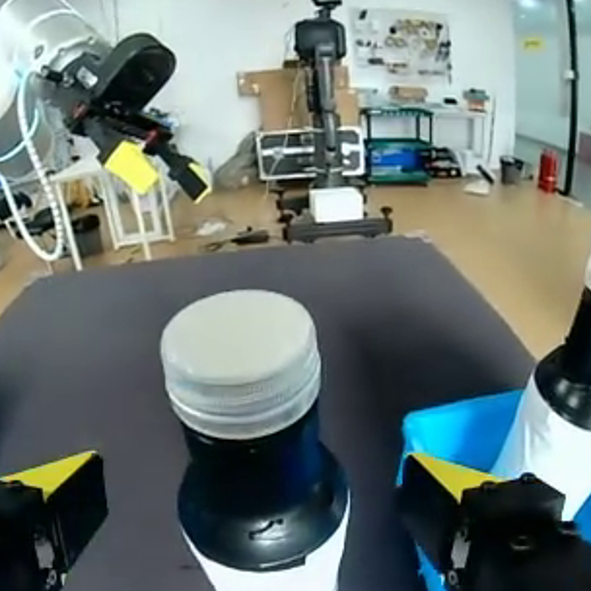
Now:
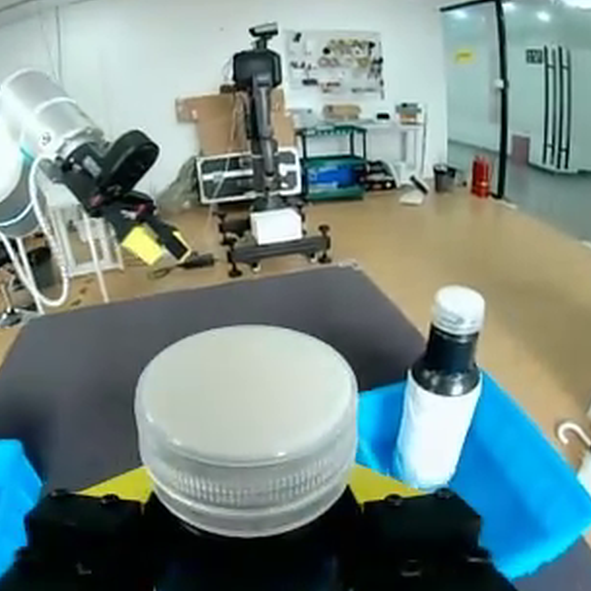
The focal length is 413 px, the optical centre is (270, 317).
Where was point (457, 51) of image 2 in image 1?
[526, 39]
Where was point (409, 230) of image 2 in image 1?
[473, 219]
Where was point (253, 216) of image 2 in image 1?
[312, 193]
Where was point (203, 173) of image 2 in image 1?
[262, 149]
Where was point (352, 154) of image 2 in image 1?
[418, 138]
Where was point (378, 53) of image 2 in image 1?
[445, 36]
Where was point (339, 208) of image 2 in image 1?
[402, 193]
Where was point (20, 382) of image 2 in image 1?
[7, 347]
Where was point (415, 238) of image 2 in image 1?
[480, 228]
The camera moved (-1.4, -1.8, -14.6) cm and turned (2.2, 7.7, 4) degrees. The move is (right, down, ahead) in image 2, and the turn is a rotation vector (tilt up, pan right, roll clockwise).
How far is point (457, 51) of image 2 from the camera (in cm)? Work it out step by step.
Same point in image 1: (526, 39)
Lens distortion: too large to triangulate
Depth by eye ≈ 374.9 cm
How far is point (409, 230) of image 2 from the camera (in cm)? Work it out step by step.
Same point in image 1: (473, 219)
Lens distortion: too large to triangulate
Depth by eye ≈ 316.5 cm
